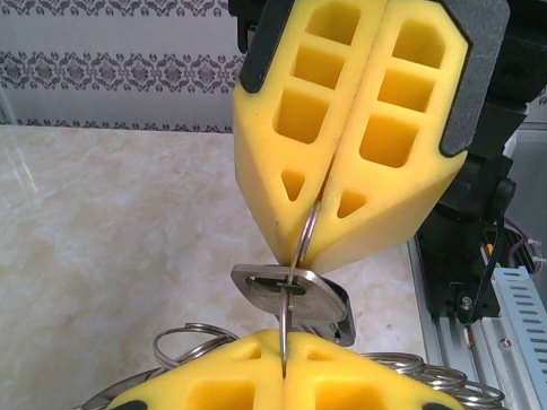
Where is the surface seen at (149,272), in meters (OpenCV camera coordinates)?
(-0.141, 0.077, 0.511)

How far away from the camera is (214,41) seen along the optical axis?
72.4 centimetres

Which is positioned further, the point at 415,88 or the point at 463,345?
the point at 463,345

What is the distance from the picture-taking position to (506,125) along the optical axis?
14.3 cm

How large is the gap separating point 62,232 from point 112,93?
0.339m

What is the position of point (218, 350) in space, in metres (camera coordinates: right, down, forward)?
(-0.010, 0.027, 0.083)

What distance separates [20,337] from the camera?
44.8 centimetres

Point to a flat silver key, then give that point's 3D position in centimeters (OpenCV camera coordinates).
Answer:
(301, 298), at (0.6, 2.1, 10.0)

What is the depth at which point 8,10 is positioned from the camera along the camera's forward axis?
0.732m

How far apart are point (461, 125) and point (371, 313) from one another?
39.2 cm

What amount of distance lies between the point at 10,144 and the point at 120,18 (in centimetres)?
27.7

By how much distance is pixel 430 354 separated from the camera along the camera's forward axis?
0.421m

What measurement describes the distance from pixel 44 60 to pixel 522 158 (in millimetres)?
815

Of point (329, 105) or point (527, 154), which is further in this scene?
point (527, 154)

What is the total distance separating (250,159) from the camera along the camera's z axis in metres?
0.096

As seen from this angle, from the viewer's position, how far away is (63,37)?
75.1cm

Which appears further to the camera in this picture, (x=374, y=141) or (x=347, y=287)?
(x=347, y=287)

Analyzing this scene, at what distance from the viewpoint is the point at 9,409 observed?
392 millimetres
